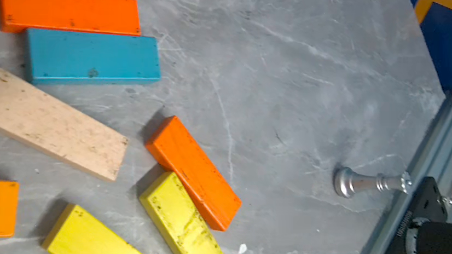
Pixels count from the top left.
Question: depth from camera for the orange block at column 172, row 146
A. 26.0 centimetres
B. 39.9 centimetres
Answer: A. 26.0 centimetres

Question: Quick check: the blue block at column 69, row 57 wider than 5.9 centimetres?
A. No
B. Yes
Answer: A. No

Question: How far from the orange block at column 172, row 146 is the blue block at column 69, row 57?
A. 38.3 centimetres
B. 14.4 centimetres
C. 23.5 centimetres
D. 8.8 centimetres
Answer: D. 8.8 centimetres

